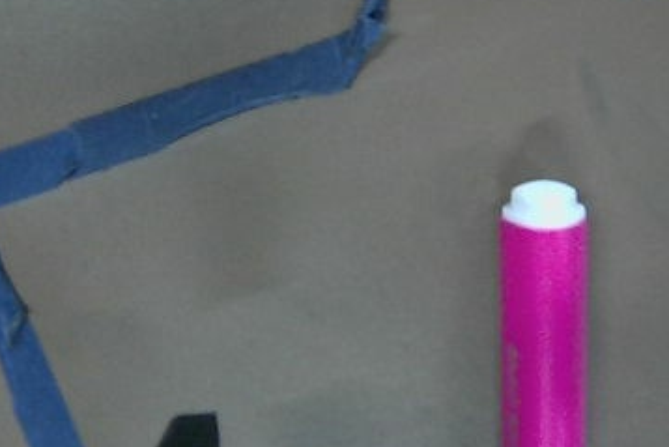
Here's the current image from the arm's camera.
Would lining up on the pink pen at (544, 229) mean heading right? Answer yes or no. yes
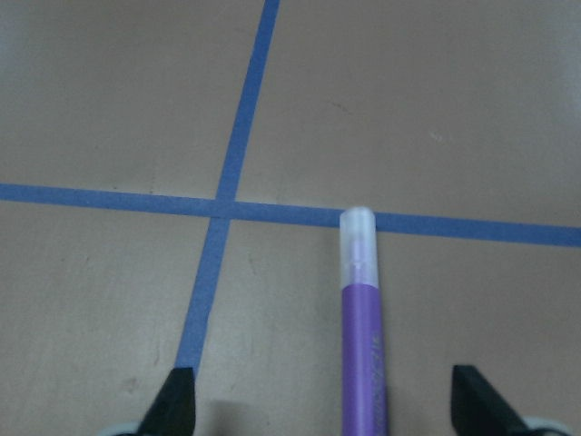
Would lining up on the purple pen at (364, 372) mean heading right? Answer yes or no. yes
